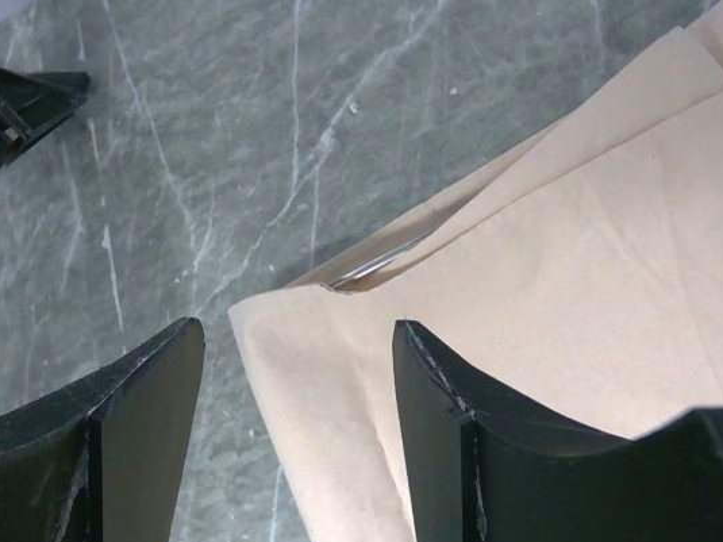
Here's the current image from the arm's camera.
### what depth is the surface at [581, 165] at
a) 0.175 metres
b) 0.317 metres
b

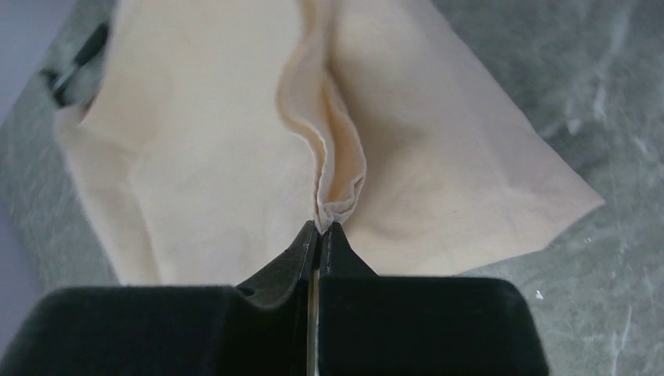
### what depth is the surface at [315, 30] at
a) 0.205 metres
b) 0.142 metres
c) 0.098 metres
a

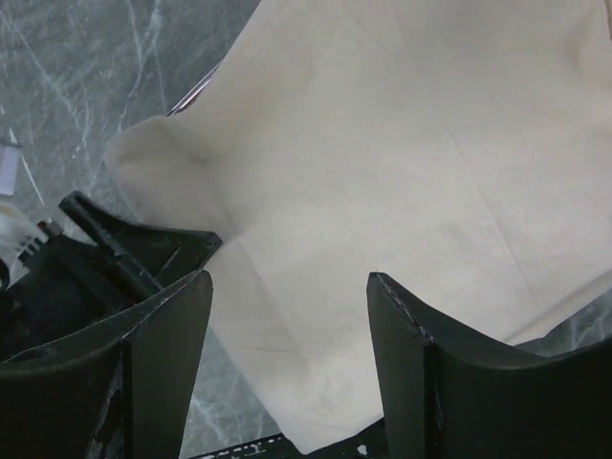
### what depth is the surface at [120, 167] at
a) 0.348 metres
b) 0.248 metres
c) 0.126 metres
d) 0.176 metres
a

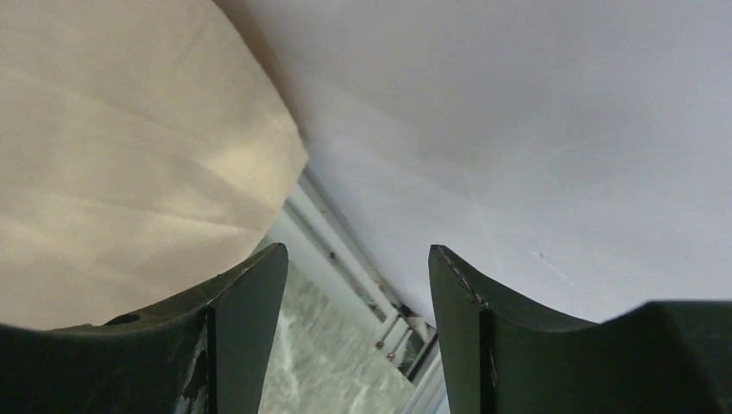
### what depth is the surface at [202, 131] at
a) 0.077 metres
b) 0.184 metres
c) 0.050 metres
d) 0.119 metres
b

